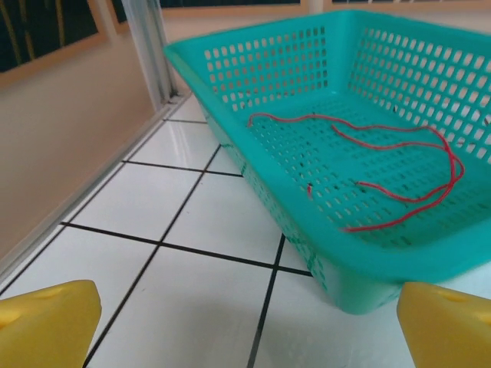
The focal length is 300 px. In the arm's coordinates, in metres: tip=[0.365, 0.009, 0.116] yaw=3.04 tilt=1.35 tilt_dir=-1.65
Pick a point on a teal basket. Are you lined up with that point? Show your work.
Teal basket: pixel (364, 68)
Where the gripper would land if it went straight down: below the image
Offset right in the image ≈ 0.147 m
Offset up in the image ≈ 0.351 m
Image right, in the arm's axes = (cos(yaw), sin(yaw)) = (cos(3.04), sin(3.04)) = (-0.995, 0.101)
Image up, in the arm's axes = (-sin(yaw), cos(yaw)) = (-0.101, -0.995)
Move = offset right × image right + offset up × image up = 0.147 × (-0.995, 0.101) + 0.351 × (-0.101, -0.995) = (-0.182, -0.334) m
New position = tip + move = (0.365, 0.009) + (-0.182, -0.334) = (0.183, -0.325) m
Length of the move = √((-0.182)² + (-0.334)²) = 0.380 m
Lined up (within 0.02 m)? 0.380 ≥ 0.02, so no
